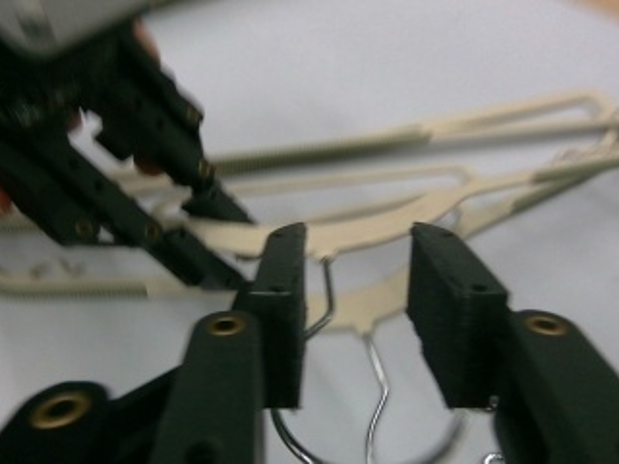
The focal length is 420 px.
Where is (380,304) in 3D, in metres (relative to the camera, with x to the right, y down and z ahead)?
(0.034, 0.035, 0.200)

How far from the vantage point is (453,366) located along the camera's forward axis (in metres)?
0.078

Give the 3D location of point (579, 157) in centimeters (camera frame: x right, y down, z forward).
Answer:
(16.3, -4.5, 24.7)

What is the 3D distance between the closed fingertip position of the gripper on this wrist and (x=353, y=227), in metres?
0.107

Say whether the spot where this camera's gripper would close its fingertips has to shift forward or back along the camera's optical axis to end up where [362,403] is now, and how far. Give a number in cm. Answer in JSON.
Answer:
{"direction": "forward", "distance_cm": 6.3}

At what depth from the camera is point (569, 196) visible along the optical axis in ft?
0.764

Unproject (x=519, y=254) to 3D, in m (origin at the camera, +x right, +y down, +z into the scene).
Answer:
(0.108, 0.011, 0.213)

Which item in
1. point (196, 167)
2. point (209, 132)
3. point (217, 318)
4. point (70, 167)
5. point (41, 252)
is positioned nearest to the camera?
point (217, 318)

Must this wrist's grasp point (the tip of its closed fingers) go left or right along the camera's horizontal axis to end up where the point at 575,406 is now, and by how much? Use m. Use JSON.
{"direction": "right", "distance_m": 0.021}

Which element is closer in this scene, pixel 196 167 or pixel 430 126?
pixel 196 167

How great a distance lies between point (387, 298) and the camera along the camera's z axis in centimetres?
20.1

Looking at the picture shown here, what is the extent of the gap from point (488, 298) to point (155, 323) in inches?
6.77

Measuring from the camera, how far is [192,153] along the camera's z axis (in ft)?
0.567

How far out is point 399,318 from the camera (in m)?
0.197

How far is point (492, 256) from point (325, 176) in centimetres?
10.5

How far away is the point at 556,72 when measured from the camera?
0.302 metres

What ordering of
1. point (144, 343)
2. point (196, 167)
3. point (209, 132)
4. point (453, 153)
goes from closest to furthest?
point (196, 167) → point (144, 343) → point (453, 153) → point (209, 132)

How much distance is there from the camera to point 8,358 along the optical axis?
0.199 m

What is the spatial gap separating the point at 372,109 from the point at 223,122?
0.340 feet

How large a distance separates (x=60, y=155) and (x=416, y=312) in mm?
119

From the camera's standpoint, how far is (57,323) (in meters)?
0.208

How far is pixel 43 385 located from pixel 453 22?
0.383 m

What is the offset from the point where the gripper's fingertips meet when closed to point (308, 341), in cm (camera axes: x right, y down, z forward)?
(-1.3, 4.2, 8.1)

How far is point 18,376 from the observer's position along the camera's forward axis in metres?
0.193

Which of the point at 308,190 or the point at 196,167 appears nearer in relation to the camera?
the point at 196,167

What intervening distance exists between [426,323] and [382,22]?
33.9cm

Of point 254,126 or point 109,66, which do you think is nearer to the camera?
point 109,66
